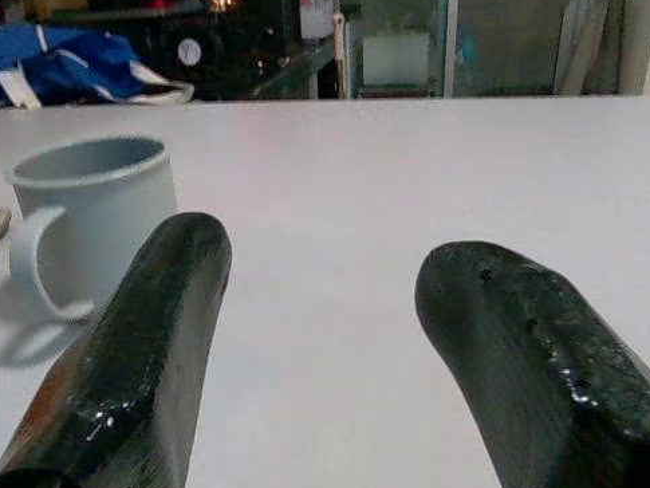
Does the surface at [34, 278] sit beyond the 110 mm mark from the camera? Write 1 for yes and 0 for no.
1
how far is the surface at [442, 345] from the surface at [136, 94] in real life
Somewhere around 1006 mm.
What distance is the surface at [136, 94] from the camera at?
About 986 mm.
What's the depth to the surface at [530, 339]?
About 69 mm.
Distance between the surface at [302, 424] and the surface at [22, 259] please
Roughly 143 mm.
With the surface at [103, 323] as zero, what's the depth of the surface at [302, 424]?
The surface at [302, 424] is farther by 140 mm.
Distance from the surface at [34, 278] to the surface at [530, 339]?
Roughly 227 mm in a straight line.
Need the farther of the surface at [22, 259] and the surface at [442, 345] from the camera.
The surface at [22, 259], by depth.
